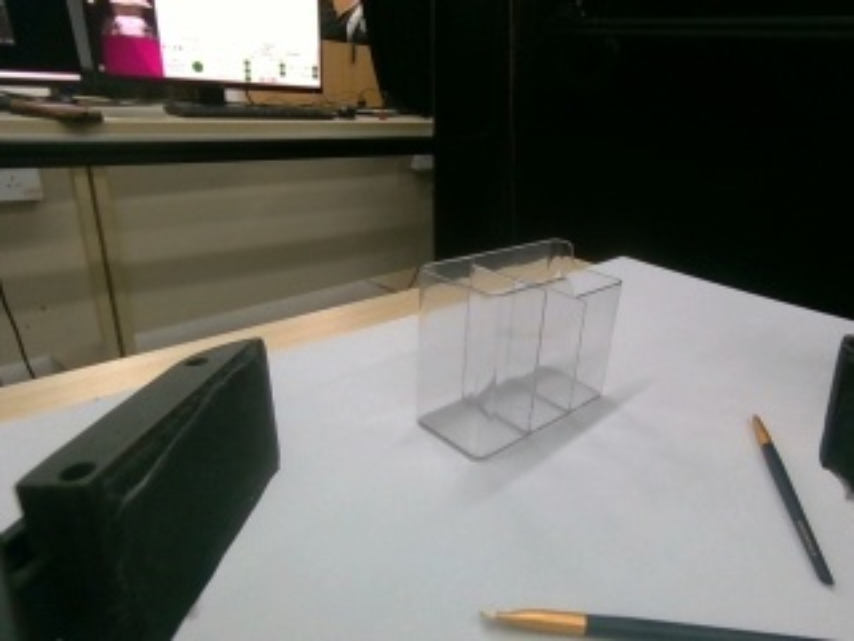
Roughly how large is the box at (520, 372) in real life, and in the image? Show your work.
Real size ≈ 12.9 cm
Edge pixels: (520, 247), (520, 444)
Size in pixels = 444 - 247 = 197 px
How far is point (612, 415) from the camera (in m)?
0.388
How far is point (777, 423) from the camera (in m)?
0.393
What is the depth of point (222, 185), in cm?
143.8
